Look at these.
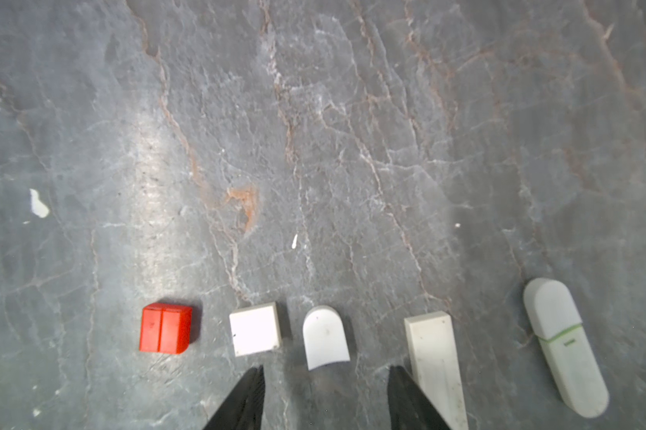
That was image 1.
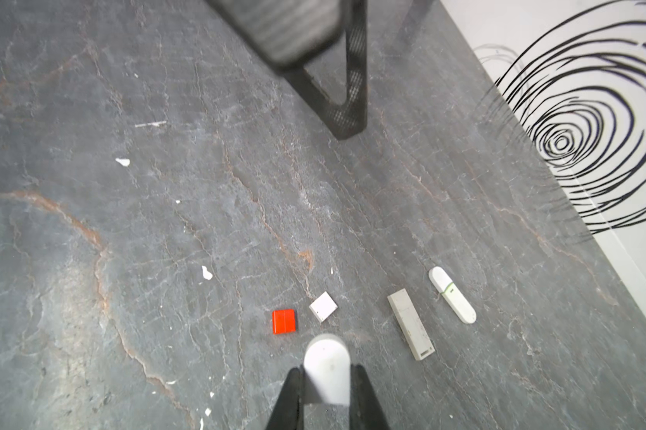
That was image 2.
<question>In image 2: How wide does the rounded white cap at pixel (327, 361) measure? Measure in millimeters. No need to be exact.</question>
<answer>Probably around 16 mm.</answer>
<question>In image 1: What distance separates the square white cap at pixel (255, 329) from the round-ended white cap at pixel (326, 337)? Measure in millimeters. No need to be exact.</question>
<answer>That's roughly 28 mm.</answer>
